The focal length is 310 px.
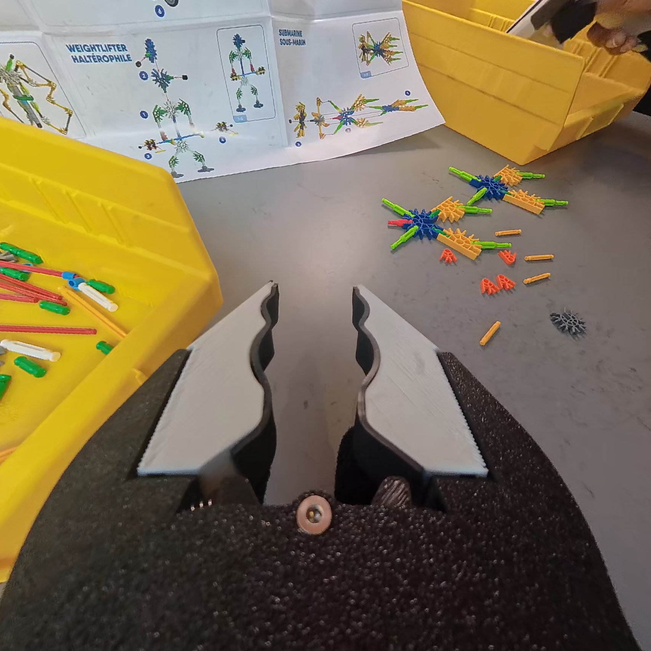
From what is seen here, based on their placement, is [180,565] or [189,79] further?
[189,79]

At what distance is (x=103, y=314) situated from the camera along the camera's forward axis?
0.196m

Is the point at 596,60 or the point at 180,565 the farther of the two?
the point at 596,60

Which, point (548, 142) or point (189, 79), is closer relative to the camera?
point (189, 79)

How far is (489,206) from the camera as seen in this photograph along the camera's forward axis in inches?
12.33

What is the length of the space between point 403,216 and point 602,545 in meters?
0.256

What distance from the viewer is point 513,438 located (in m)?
0.071

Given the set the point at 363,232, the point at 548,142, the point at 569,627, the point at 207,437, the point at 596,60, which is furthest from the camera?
the point at 596,60

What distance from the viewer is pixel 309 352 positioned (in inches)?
7.98

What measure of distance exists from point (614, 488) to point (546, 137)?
0.339m

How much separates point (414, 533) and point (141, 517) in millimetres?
48

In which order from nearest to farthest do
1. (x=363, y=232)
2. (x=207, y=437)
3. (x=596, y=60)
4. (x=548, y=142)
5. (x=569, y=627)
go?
1. (x=569, y=627)
2. (x=207, y=437)
3. (x=363, y=232)
4. (x=548, y=142)
5. (x=596, y=60)

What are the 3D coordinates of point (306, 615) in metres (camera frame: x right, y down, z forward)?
(-0.003, 0.039, 0.042)

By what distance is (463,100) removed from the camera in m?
0.374

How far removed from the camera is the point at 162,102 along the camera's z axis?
290 mm

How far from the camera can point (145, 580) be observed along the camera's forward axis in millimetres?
45

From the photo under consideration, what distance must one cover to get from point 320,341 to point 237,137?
0.871 ft

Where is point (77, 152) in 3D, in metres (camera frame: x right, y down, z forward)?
(-0.114, -0.079, 0.137)

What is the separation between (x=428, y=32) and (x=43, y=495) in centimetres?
53.4

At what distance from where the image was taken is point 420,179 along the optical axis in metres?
0.334

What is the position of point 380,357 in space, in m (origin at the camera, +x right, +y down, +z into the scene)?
(0.016, 0.009, 0.093)

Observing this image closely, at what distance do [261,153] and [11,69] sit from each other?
0.207 m

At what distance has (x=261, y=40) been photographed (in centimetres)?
29.1
